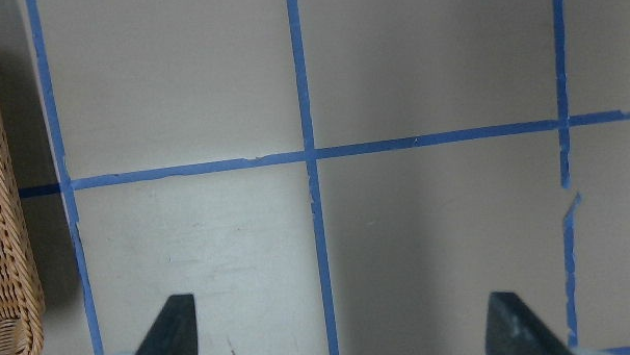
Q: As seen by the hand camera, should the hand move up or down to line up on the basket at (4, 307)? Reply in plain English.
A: That's a move down.
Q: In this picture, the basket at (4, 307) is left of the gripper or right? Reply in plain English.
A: My answer: left.
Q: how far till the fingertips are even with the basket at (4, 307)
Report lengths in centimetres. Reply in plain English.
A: Approx. 28.1 cm.
